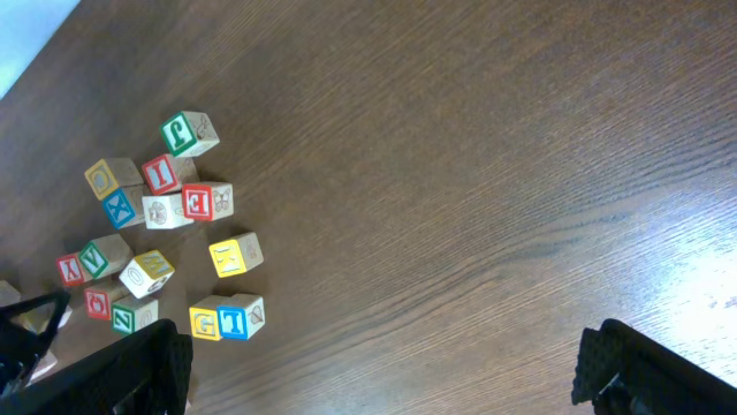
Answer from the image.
Distance of the surface at column 412, row 43 from the lens?
Options: 0.05 meters | 0.08 meters | 0.16 meters | 0.29 meters
-> 0.29 meters
Distance of the surface at column 453, row 123 from the lens?
Options: 0.29 meters | 0.15 meters | 0.56 meters | 0.08 meters
-> 0.29 meters
Distance of the surface at column 287, row 60 from the lens?
Options: 0.31 meters | 0.65 meters
-> 0.31 meters
Distance of the surface at column 547, row 223 from the lens?
Options: 0.63 meters | 0.94 meters | 0.28 meters | 0.42 meters
-> 0.28 meters
